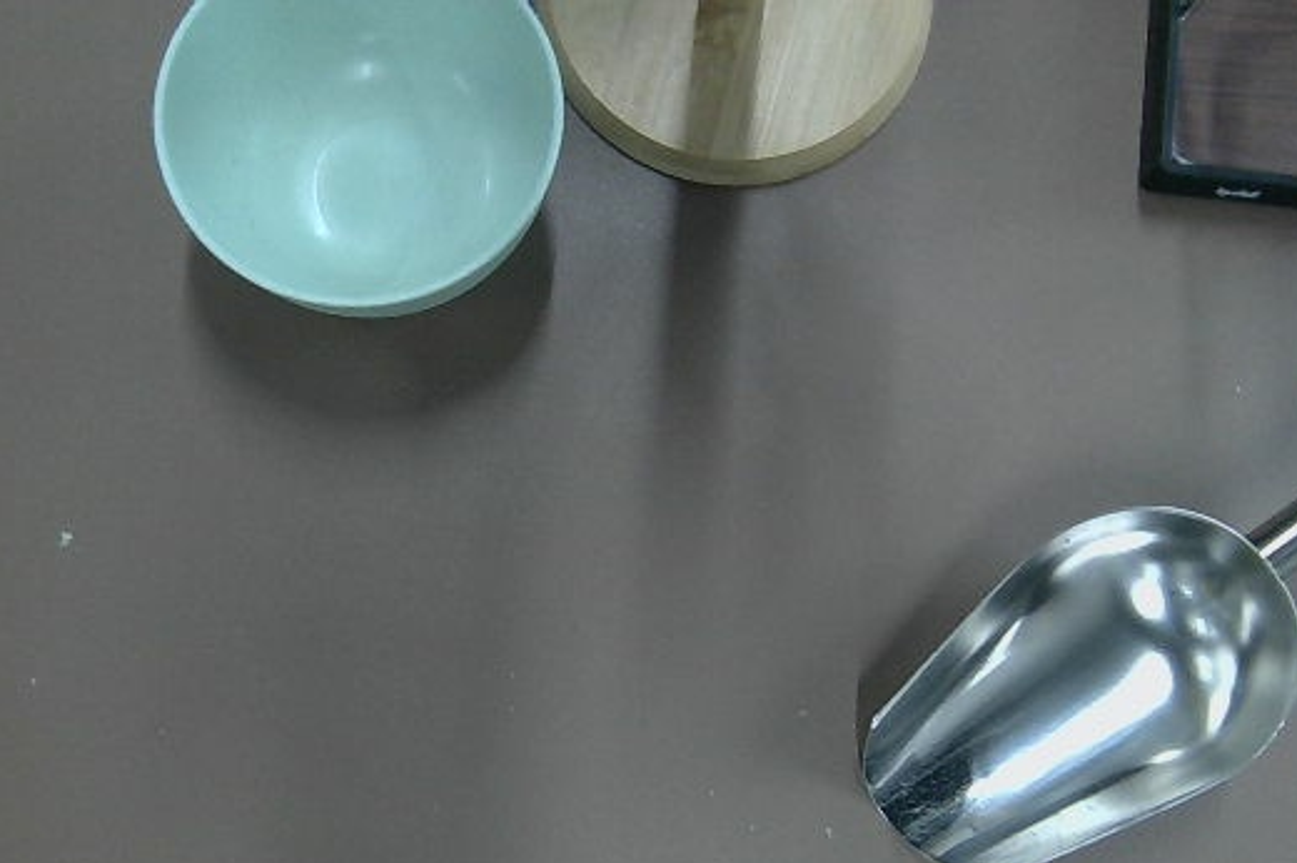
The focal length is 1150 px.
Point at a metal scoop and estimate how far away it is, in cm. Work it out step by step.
Position in the image: (1126, 672)
Edge pixels: (1099, 518), (1219, 781)
Apparent size = √((1219 - 1099)² + (781 - 518)²) = 289 px
Physical size ≈ 9.6 cm
Distance = focal length · physical size / apparent size = 1150 · 9.6 / 289 = 38.2 cm
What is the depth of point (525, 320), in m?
0.431
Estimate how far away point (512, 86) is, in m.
0.403
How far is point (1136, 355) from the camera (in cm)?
43.3
